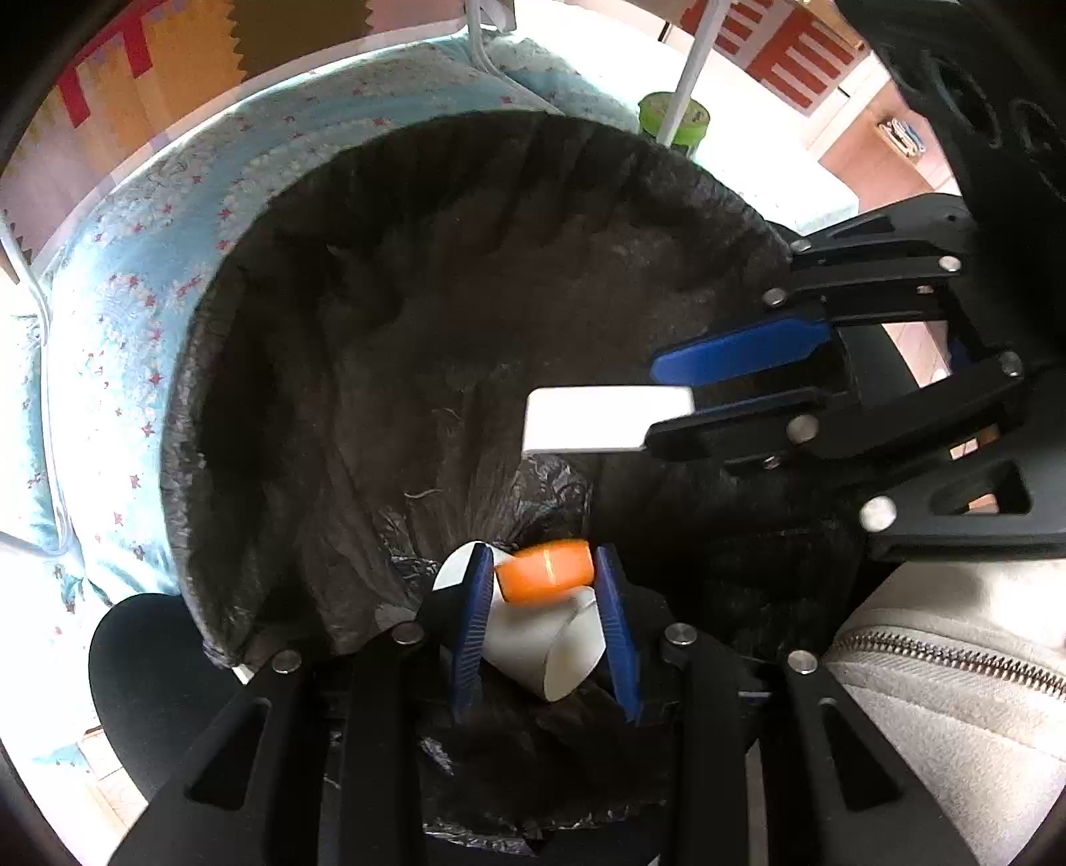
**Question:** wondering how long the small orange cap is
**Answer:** 2.8 centimetres

